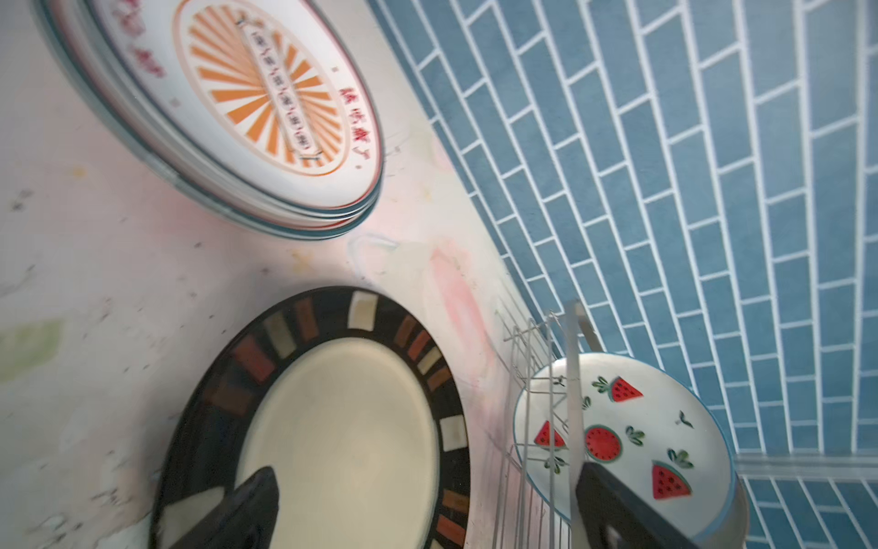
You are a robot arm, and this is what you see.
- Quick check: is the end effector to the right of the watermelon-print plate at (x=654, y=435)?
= No
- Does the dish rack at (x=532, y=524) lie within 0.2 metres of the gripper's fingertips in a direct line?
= No
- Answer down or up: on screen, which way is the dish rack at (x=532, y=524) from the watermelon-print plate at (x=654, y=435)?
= down
